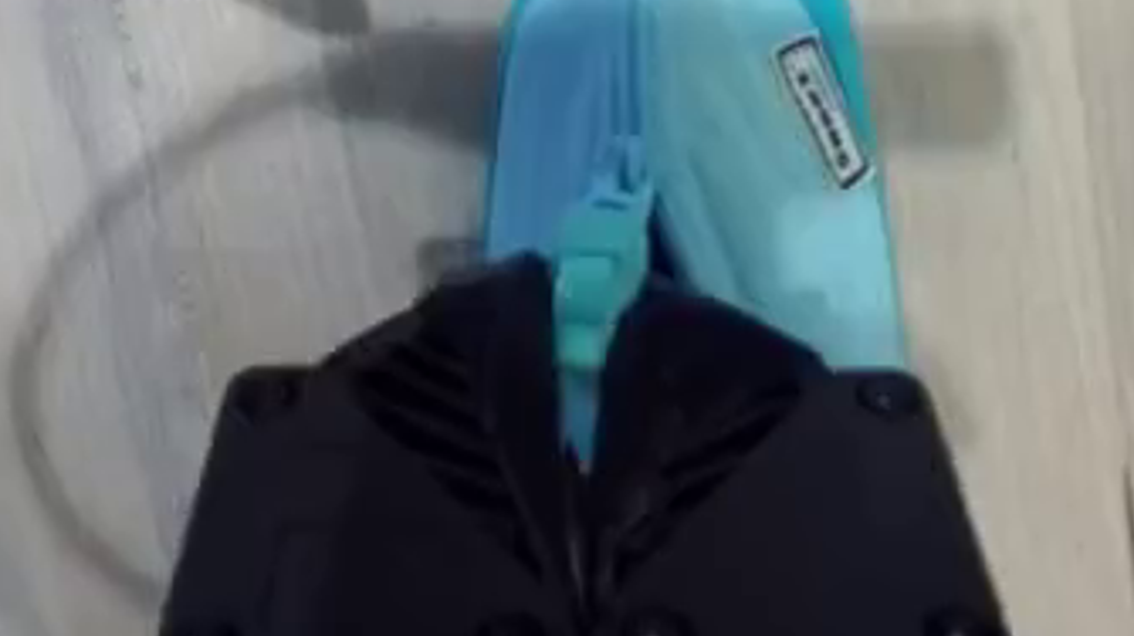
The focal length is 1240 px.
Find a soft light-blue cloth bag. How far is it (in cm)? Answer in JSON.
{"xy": [695, 130], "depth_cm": 22.4}
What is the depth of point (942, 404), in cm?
31.9
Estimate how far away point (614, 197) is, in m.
0.218
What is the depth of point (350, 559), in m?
0.118
